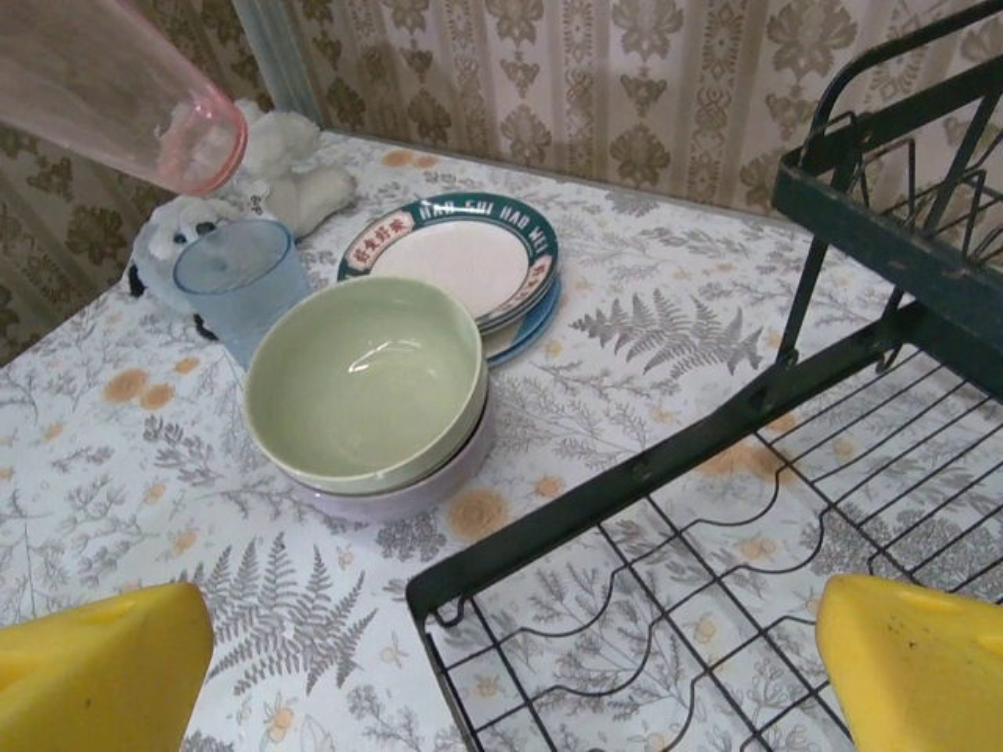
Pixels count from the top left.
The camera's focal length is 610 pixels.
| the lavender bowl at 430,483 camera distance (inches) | 14.5 |
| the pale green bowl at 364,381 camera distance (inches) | 17.7 |
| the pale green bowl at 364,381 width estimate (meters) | 0.152 |
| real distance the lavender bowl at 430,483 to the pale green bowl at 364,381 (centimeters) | 11.6 |
